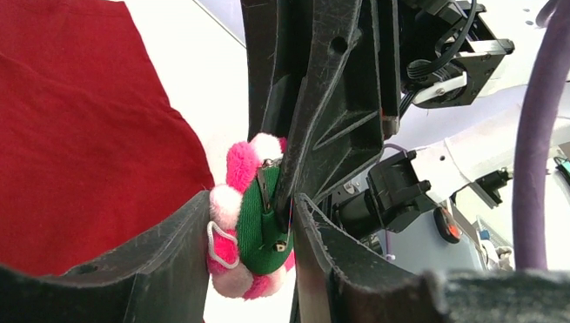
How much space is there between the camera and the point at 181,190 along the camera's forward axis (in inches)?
15.51

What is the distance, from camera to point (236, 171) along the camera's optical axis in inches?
5.32

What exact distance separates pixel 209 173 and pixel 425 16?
0.892 ft

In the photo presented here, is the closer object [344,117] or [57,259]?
[344,117]

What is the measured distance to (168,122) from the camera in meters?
0.42

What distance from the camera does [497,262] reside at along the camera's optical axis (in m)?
1.05

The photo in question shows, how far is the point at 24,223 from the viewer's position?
272mm

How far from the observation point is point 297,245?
12.0 cm

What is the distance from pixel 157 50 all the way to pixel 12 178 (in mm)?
267

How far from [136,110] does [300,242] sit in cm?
34.8

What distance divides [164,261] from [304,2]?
0.487ft

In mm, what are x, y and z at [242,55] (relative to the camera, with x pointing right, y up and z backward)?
(-74, 184, -646)

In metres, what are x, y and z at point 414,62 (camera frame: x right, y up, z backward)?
(0.092, 0.071, -0.271)

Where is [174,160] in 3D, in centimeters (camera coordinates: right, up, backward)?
(-12.1, 0.1, -40.6)

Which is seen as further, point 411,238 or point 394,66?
point 411,238

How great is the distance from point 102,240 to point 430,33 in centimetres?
30.0

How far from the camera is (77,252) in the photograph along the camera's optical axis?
287mm

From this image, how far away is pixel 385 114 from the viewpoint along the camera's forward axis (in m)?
0.20

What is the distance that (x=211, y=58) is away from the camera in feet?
1.88

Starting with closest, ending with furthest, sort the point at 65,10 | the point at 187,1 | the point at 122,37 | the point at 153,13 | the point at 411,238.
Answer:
the point at 65,10
the point at 122,37
the point at 153,13
the point at 187,1
the point at 411,238

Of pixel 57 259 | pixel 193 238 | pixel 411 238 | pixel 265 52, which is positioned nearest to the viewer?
pixel 193 238

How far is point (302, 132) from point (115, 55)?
14.04 inches

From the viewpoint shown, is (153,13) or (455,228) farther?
(455,228)
